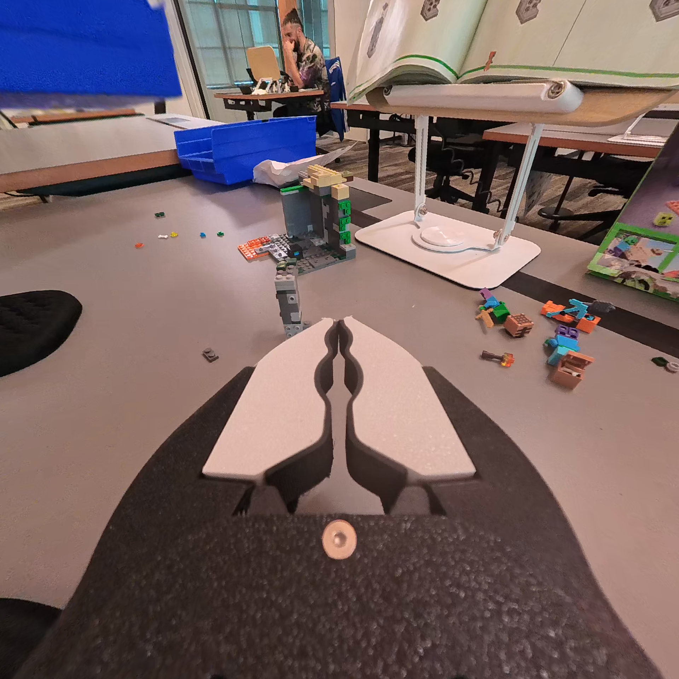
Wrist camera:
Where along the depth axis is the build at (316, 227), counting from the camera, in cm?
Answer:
43.0cm
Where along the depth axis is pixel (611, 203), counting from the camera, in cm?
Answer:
234.2cm
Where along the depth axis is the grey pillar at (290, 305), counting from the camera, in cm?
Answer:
24.3cm
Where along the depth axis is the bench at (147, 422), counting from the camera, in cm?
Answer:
21.3cm
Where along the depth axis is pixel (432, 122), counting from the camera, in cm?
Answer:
177.9cm
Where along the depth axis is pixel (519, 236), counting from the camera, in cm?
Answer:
43.0cm
